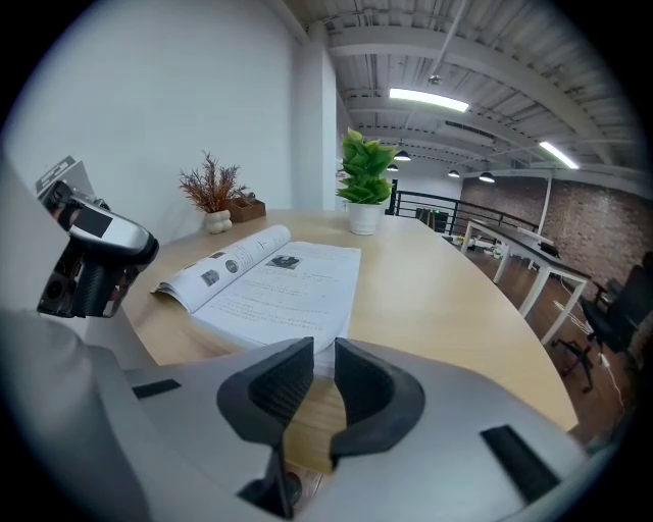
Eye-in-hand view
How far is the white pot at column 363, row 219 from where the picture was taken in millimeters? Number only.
436

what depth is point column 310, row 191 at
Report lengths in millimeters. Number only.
1399

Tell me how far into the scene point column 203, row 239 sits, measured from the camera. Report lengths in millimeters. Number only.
467

